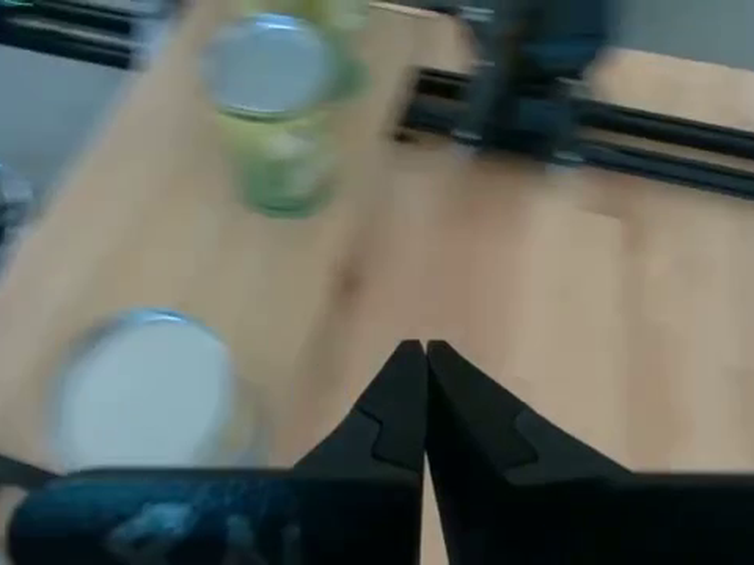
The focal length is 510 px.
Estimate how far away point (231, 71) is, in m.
0.254
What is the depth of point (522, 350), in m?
0.446
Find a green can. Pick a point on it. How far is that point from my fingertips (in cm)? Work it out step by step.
Where the fingertips would meet: at (416, 365), depth ≈ 10.9 cm
Green can: at (269, 68), depth ≈ 25.6 cm
Forward = object depth - fingertip depth = 25.6 - 10.9 = 14.7 cm
Right of the fingertips ≈ -6.0 cm
Down from the fingertips ≈ -12.6 cm
Distance = √(forward² + right² + down²) = √(14.7² + (-6.0)² + (-12.6)²) = 20.3 cm
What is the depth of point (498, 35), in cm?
46.2
